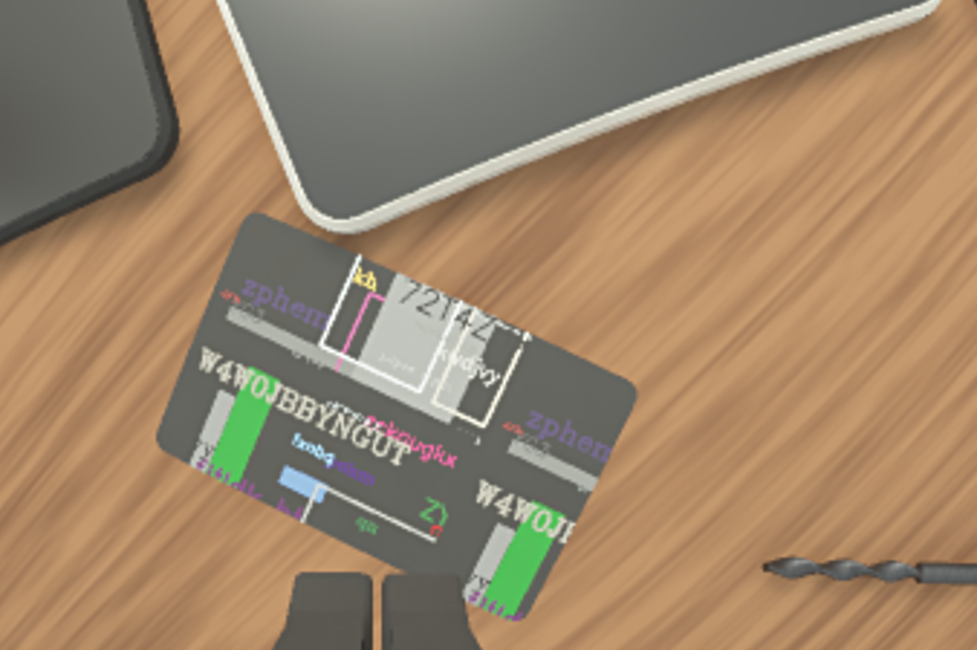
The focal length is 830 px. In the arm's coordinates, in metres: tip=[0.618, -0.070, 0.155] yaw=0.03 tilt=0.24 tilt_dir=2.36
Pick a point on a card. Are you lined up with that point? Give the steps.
Card: at (391, 414)
Where the gripper would land: (437, 496)
Gap right in the image ≈ -0.010 m
Gap up in the image ≈ 0.016 m
Image right, in the arm's axes = (cos(yaw), sin(yaw)) = (cos(0.03), sin(0.03)) = (1.000, 0.030)
Image up, in the arm's axes = (-sin(yaw), cos(yaw)) = (-0.030, 1.000)
Move = gap right * image right + gap up * image up = -0.010 * (1.000, 0.030) + 0.016 * (-0.030, 1.000) = (-0.010, 0.016) m
New position = tip + move = (0.618, -0.070) + (-0.010, 0.016) = (0.608, -0.054) m
Distance to move = sqrt((-0.010)^2 + 0.016^2) = 0.019 m
Lined up (within 0.02 m)? 0.019 < 0.02, so yes
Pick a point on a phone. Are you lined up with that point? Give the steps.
Phone: at (539, 15)
Where the gripper would land: (437, 496)
Gap right in the image ≈ 0.019 m
Gap up in the image ≈ 0.093 m
Image right, in the arm's axes = (cos(yaw), sin(yaw)) = (cos(0.03), sin(0.03)) = (1.000, 0.030)
Image up, in the arm's axes = (-sin(yaw), cos(yaw)) = (-0.030, 1.000)
Move = gap right * image right + gap up * image up = 0.019 * (1.000, 0.030) + 0.093 * (-0.030, 1.000) = (0.016, 0.094) m
New position = tip + move = (0.618, -0.070) + (0.016, 0.094) = (0.634, 0.024) m
Distance to move = sqrt(0.016^2 + 0.094^2) = 0.095 m
Lined up (within 0.02 m)? 0.095 >= 0.02, so no
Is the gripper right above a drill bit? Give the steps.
Drill bit: at (903, 570)
Where the gripper would land: (437, 496)
Gap right in the image ≈ 0.099 m
Gap up in the image ≈ -0.014 m
Image right, in the arm's axes = (cos(yaw), sin(yaw)) = (cos(0.03), sin(0.03)) = (1.000, 0.030)
Image up, in the arm's axes = (-sin(yaw), cos(yaw)) = (-0.030, 1.000)
Move = gap right * image right + gap up * image up = 0.099 * (1.000, 0.030) + (-0.014) * (-0.030, 1.000) = (0.099, -0.011) m
New position = tip + move = (0.618, -0.070) + (0.099, -0.011) = (0.717, -0.081) m
Distance to move = sqrt(0.099^2 + (-0.011)^2) = 0.100 m
Lined up (within 0.02 m)? 0.100 >= 0.02, so no
